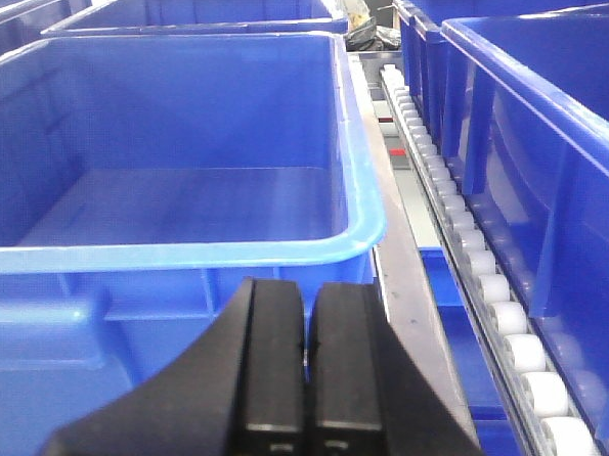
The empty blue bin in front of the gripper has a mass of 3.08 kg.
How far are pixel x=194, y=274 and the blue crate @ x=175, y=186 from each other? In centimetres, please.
The distance is about 40.2 centimetres.
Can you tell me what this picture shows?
Dark gripper fingers reach in from the bottom edge towards an empty blue plastic bin, with more blue bins around it and a strip of pale rollers running along the right.
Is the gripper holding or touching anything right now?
Nothing that can be seen
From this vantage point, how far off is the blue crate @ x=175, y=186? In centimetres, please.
Somewhere near 56.4 centimetres.
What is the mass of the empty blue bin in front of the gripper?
Its mass is 3.08 kg.
